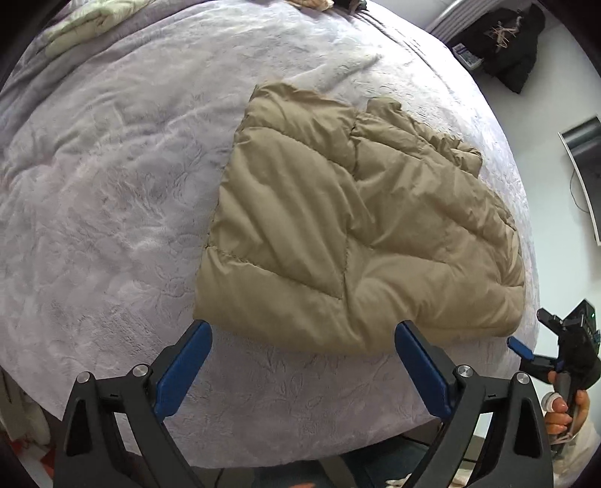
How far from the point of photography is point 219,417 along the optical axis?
0.171 meters

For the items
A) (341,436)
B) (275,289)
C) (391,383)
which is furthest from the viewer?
(391,383)

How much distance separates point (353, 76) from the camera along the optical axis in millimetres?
346

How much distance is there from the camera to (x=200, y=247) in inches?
8.08

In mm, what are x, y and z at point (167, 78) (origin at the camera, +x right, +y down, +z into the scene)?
(-207, -271, 230)

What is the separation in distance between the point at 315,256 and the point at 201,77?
1.060 feet

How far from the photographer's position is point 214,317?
155mm

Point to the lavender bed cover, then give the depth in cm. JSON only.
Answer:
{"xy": [112, 187], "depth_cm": 18.4}

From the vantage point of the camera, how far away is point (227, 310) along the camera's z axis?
154 mm

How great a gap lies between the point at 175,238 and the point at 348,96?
35.5cm

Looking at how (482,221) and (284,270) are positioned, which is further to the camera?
(482,221)

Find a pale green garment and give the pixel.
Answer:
(86,22)

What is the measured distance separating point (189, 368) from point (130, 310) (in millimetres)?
145

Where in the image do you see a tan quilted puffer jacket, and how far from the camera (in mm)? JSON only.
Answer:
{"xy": [349, 225], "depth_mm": 190}

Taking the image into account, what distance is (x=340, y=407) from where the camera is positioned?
20.7 cm

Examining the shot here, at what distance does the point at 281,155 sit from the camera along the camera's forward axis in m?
0.171

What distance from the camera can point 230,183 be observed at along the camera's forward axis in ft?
0.530

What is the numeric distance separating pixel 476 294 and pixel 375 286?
0.144 metres

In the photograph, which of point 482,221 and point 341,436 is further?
point 482,221

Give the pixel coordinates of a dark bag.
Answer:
[503, 41]

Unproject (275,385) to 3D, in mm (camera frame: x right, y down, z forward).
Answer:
(-26, 123, 196)
